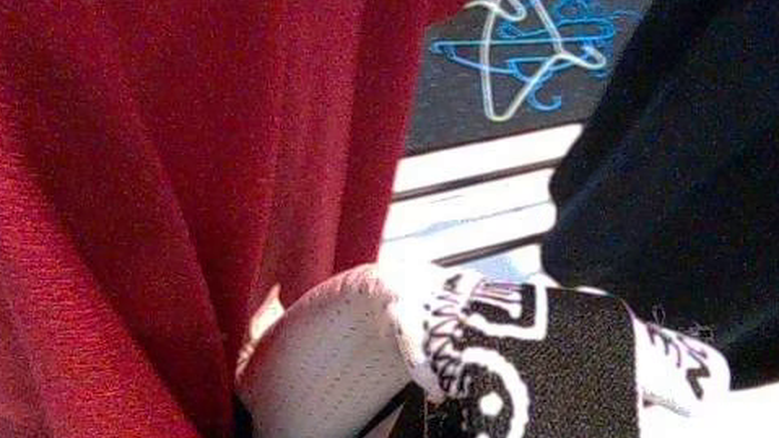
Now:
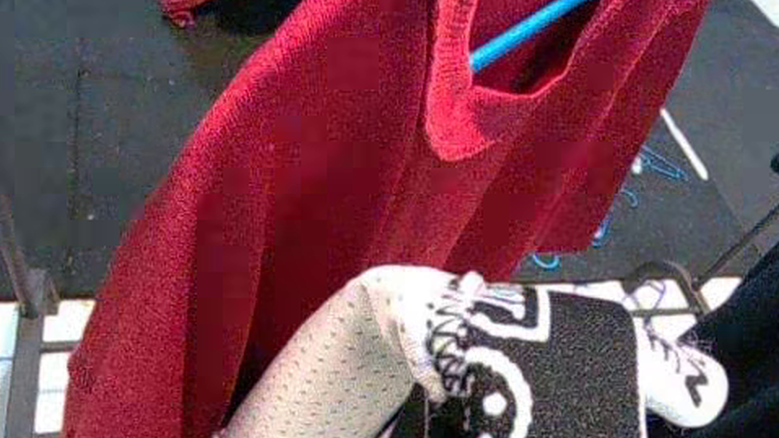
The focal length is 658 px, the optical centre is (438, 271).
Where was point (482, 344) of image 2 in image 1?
moved
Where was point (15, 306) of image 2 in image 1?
out of view
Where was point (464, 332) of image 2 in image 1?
moved
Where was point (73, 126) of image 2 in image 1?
hidden
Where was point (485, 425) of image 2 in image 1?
on the gripper
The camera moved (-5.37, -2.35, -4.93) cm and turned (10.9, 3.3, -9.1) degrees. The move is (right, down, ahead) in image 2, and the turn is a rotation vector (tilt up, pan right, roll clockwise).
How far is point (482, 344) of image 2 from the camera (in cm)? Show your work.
In image 1: it moved, so can't triangulate
Estimated depth ~ 7.4 cm
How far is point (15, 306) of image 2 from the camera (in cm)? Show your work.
In image 1: out of view, so can't triangulate
Estimated depth ~ 84.7 cm
